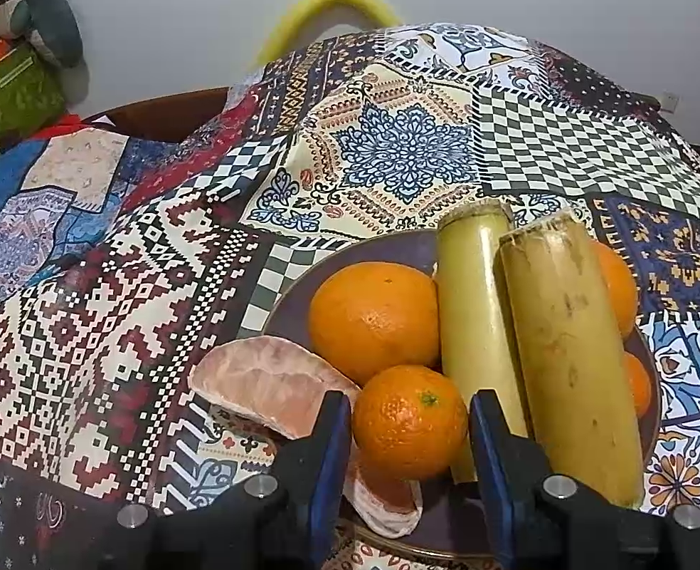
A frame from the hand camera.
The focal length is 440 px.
Where in the image do you see a mandarin, and how far from the camera (in millimeters)? Not visible? Then just say "missing".
column 410, row 422, 107 millimetres
how far the pomelo wedge at column 270, row 386 from the spot at column 535, row 448
Not visible? Then just say "missing".
104 millimetres.
Check which of the spot at column 258, row 249 and the spot at column 208, row 478 is farther from the camera.
The spot at column 258, row 249.
Work out how far the spot at column 418, row 152 is from the camera's viewpoint.
361 millimetres.
Find a brown plate. Give the pixel, then the depth in millimeters. Not visible? Then just say "missing".
column 284, row 308, 219 millimetres
